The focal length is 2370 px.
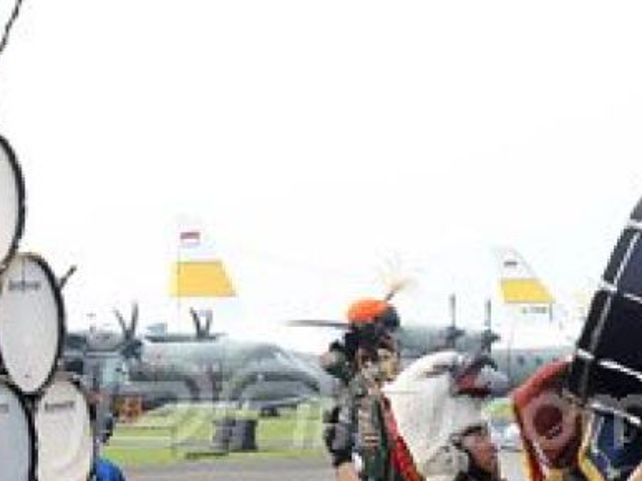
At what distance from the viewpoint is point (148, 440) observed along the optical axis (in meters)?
58.8

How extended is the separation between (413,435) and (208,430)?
56842mm

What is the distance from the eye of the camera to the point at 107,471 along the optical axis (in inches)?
646

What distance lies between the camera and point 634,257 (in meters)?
8.68

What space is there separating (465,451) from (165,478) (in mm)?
30233

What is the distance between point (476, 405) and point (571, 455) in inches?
35.1

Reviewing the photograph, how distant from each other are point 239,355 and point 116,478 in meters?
57.2

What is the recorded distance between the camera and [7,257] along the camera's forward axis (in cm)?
1561

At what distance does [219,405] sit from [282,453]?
28109 millimetres

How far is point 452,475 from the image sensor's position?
7.12 m

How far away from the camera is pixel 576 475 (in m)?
8.39

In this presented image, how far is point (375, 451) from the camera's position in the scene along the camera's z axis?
46.4 ft

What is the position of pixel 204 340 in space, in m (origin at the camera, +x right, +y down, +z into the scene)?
(-3.88, 3.36, 79.37)

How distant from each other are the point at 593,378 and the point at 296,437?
49.3m

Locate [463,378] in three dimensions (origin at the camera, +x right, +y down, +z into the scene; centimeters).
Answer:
(43, 41, 710)

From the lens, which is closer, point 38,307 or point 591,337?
point 591,337

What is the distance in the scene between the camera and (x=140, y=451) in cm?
5020

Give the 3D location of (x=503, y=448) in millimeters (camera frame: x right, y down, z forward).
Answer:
(614, 700, 7973)

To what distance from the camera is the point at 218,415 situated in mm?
70653
